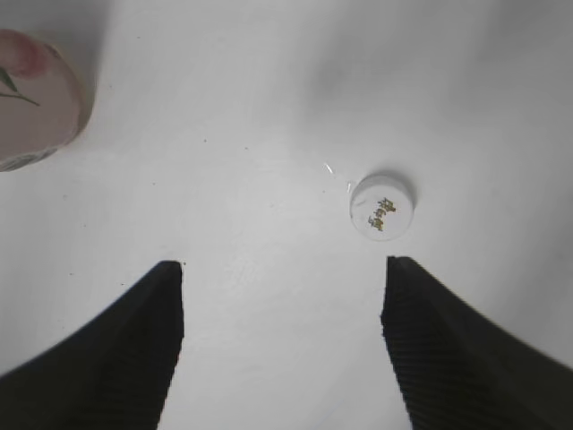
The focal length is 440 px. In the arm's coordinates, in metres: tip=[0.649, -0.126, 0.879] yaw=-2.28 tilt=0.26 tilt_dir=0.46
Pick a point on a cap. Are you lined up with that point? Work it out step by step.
Cap: at (382, 209)
Spot straight below the gripper: (329, 186)
Error right in the image ≈ 0.026 m
Error up in the image ≈ -0.006 m
Image right, in the arm's axes = (cos(yaw), sin(yaw)) = (cos(-2.28), sin(-2.28)) = (-0.651, -0.759)
Image up, in the arm's axes = (-sin(yaw), cos(yaw)) = (0.759, -0.651)
Move = error right * image right + error up * image up = 0.026 * (-0.651, -0.759) + (-0.006) * (0.759, -0.651) = (-0.021, -0.016) m
Target = tip + move = (0.649, -0.126) + (-0.021, -0.016) = (0.628, -0.142) m
Length of the move = sqrt((-0.021)^2 + (-0.016)^2) = 0.026 m
Lined up (within 0.02 m)? 0.026 >= 0.02, so no
